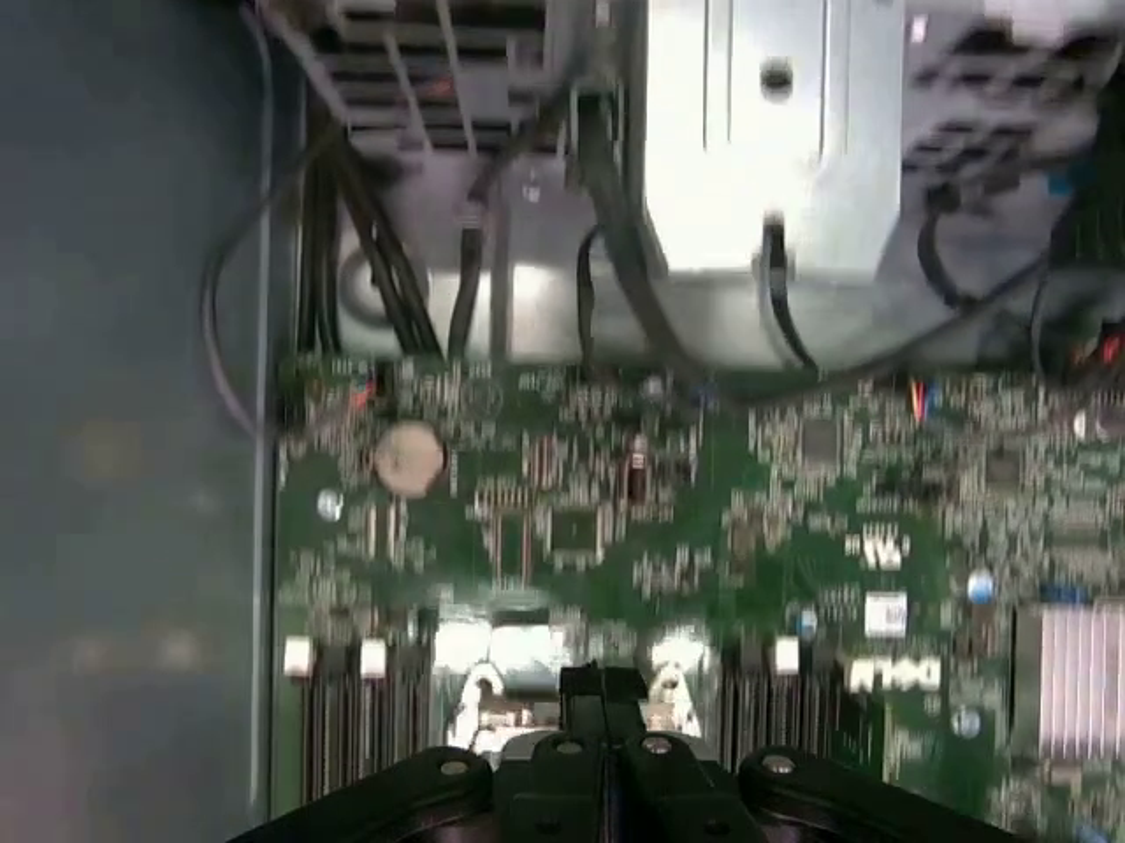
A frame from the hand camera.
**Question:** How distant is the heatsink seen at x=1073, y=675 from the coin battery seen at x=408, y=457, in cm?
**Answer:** Straight line: 20.9 cm.

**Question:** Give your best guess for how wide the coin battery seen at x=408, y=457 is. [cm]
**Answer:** Somewhere near 2.0 cm.

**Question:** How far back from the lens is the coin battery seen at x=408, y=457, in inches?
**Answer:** Close to 7.9 in.

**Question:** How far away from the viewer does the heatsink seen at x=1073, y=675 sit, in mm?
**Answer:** Looks like 206 mm.

